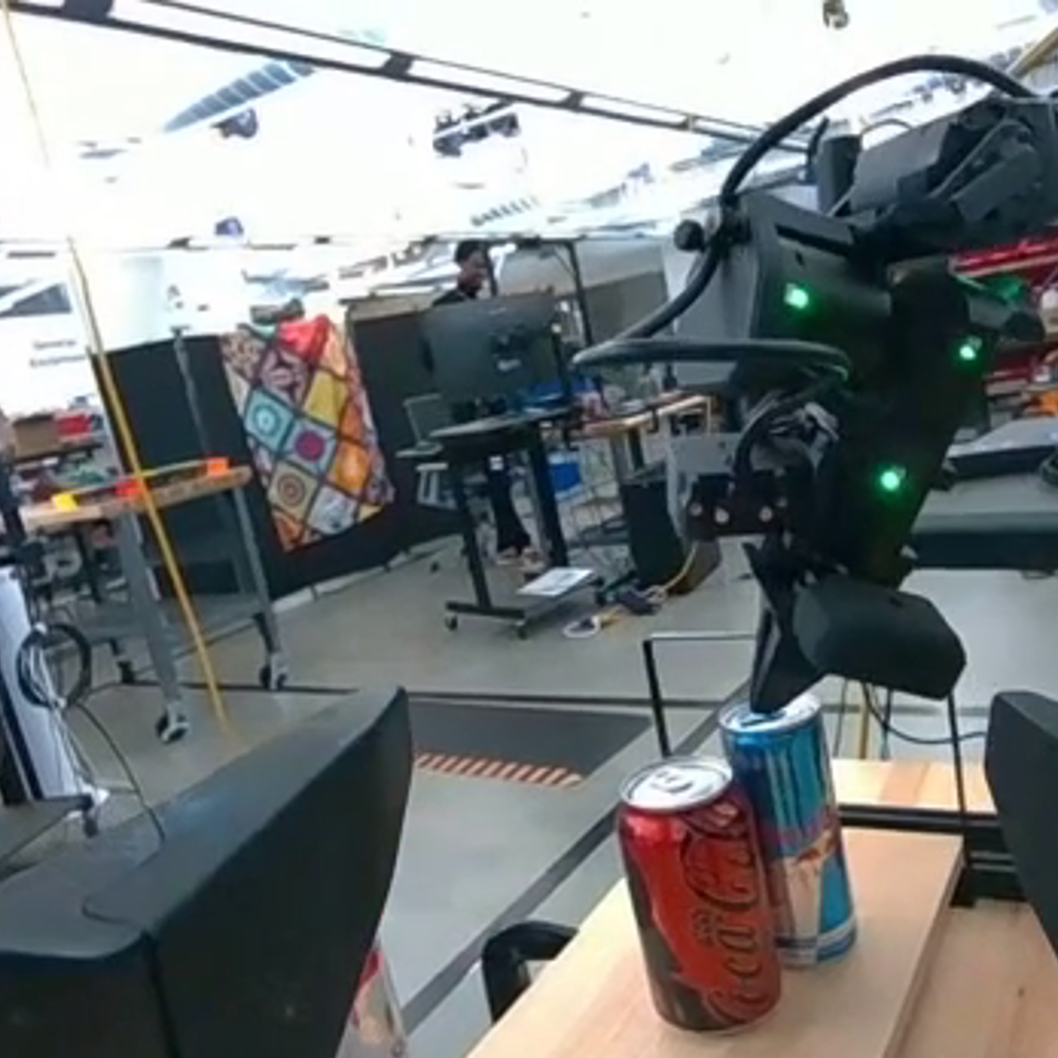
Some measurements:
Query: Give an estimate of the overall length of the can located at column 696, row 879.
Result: A ruler laid along the can located at column 696, row 879 would read about 13 cm.
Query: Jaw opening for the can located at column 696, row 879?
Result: A gripper closing on the can located at column 696, row 879 needs an opening of about 6 cm.
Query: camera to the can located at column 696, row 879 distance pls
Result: The depth of the can located at column 696, row 879 is 45 cm.
